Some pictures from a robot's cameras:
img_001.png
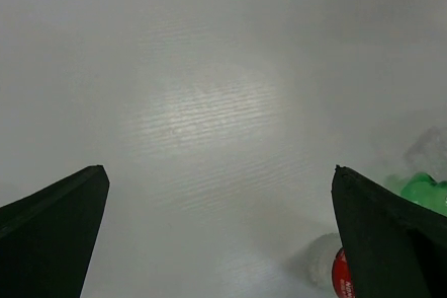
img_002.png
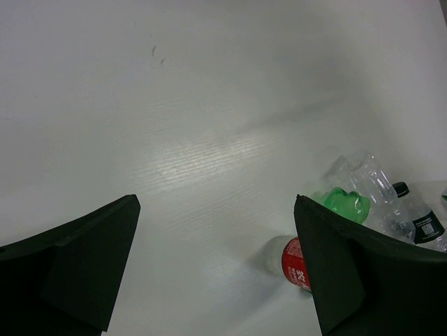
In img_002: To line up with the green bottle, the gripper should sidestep right.
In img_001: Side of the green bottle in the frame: right.
